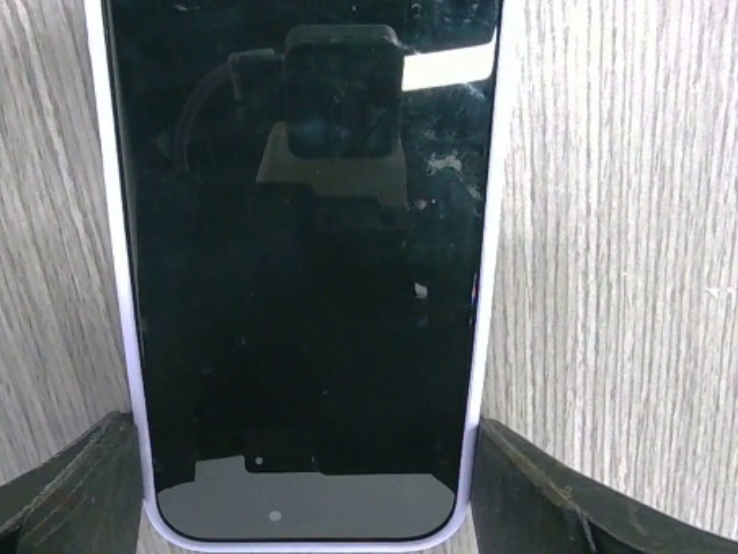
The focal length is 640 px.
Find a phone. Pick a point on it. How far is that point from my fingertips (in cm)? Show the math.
Where the fingertips would meet: at (310, 430), depth ≈ 14.9 cm
Phone: at (299, 110), depth ≈ 11.5 cm
Ahead = object depth - fingertip depth = 11.5 - 14.9 = -3.4 cm
Right of the fingertips ≈ -0.1 cm
Down from the fingertips ≈ -6.2 cm
Total distance = sqrt(ahead^2 + right^2 + down^2) = sqrt((-3.4)^2 + (-0.1)^2 + (-6.2)^2) = 7.1 cm
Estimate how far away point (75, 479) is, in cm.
10.2
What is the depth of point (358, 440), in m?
0.14
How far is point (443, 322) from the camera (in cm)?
12.9
